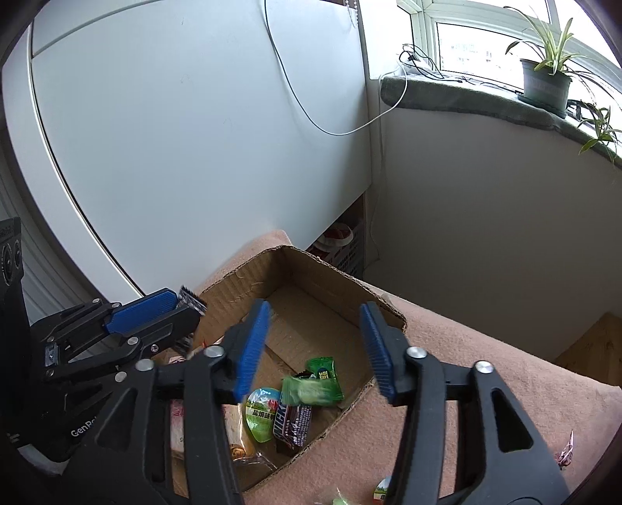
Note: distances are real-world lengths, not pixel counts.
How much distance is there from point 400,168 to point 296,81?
0.376m

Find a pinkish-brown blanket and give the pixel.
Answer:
(522,377)

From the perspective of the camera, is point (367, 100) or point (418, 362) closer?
point (418, 362)

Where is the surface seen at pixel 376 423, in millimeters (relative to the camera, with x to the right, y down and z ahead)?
(56, 155, 161)

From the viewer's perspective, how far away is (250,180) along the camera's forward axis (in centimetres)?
34.9

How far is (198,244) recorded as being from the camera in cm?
31.2

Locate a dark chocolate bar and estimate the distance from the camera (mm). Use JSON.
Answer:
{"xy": [292, 423], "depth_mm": 145}

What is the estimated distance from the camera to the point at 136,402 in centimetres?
4.4

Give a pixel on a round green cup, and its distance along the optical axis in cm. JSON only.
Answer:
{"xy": [262, 413], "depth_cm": 15.9}

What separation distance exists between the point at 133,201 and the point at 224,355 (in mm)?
241

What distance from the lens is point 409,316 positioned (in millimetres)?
235

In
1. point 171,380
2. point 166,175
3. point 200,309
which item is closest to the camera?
point 171,380

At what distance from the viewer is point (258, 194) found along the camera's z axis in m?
0.373

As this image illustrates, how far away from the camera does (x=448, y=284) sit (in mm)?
697

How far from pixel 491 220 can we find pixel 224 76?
0.641 meters

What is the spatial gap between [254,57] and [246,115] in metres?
0.095

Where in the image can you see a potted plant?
(546,83)

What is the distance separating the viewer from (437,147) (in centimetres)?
48.7

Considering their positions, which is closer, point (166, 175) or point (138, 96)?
point (138, 96)

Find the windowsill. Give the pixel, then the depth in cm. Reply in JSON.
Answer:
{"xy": [466, 103], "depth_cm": 37.2}

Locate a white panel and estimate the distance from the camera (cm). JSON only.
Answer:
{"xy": [194, 136], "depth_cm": 24.9}

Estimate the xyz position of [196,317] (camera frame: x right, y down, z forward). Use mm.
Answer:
(-73, 45, 133)

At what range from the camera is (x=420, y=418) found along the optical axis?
4.6 centimetres
